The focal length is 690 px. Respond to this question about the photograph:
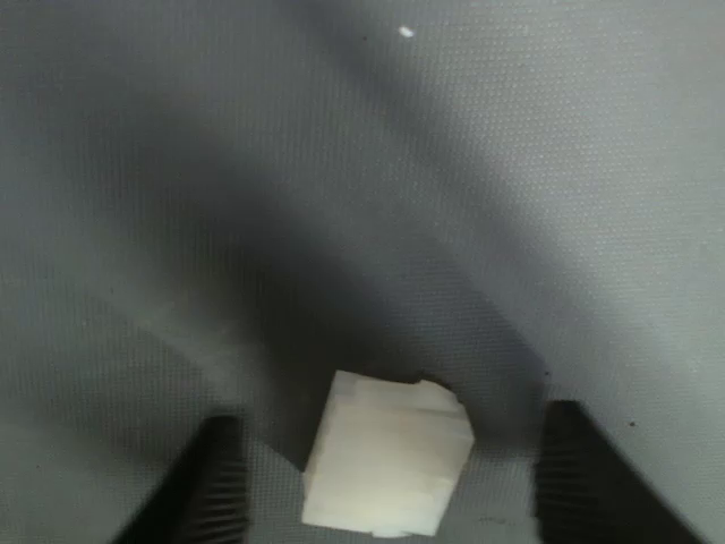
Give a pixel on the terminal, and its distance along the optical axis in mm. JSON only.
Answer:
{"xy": [387, 455], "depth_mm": 110}

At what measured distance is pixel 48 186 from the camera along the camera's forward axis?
10.2 cm

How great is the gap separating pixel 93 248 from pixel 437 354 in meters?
0.057

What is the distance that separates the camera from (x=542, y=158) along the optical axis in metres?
0.101

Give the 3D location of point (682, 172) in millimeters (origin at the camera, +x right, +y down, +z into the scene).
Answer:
(47, -14, 102)

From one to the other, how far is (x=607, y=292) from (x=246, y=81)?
64 millimetres

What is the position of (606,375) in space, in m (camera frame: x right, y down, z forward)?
(0.041, 0.018, 0.117)

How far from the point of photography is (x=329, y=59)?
9.5cm

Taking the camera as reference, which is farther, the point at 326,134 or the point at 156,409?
the point at 156,409

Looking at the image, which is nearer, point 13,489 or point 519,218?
point 519,218

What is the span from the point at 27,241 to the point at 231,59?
4.3 cm

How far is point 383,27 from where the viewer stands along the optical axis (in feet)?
0.305

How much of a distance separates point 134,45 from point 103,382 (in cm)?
5.6

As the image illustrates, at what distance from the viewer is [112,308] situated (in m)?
0.111

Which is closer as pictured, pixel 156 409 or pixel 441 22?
pixel 441 22

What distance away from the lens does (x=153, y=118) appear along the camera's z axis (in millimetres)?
98

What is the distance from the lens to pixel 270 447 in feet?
0.403

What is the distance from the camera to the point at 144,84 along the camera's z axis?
0.096m
